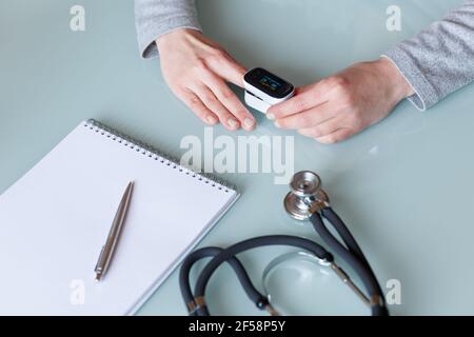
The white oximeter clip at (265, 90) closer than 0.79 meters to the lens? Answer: no
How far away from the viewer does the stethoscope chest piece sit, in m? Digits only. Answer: 1.057
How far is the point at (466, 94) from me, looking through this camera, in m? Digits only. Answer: 1.205
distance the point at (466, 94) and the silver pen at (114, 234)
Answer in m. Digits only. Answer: 0.514
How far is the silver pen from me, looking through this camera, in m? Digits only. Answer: 1.047
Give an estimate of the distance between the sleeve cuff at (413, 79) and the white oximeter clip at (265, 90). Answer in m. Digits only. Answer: 0.199
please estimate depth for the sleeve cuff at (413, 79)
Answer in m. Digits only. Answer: 1.178
